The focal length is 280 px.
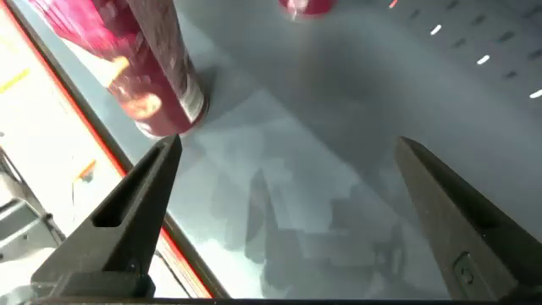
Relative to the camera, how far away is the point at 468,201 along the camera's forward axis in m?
0.085

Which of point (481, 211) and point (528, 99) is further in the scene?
point (528, 99)

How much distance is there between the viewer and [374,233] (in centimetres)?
21.7

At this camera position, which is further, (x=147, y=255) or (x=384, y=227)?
(x=384, y=227)

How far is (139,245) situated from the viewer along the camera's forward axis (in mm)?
81

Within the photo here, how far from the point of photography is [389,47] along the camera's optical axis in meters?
0.281

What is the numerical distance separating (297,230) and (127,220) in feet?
0.530

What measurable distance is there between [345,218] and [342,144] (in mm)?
65

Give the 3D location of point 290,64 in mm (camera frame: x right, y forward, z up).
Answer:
(21, 280, 88)

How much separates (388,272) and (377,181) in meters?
0.070

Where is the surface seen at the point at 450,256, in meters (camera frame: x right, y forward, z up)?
(0.056, 0.085, -0.032)

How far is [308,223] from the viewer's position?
0.726 feet

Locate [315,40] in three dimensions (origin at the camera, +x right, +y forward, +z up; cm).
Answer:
(4.8, 29.0, 11.8)

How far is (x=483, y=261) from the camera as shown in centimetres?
7.1

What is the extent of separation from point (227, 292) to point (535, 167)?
27.3cm

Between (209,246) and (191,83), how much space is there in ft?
0.425

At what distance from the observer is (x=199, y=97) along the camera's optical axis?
239 millimetres

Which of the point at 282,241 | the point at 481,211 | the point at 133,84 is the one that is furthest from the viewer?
the point at 282,241

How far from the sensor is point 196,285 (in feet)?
0.690

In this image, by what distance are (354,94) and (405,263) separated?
0.152 metres

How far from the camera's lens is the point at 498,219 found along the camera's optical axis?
0.257 ft

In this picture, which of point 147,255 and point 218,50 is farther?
point 218,50

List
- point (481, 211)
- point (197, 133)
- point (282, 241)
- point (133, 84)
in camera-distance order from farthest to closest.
point (197, 133) → point (282, 241) → point (133, 84) → point (481, 211)
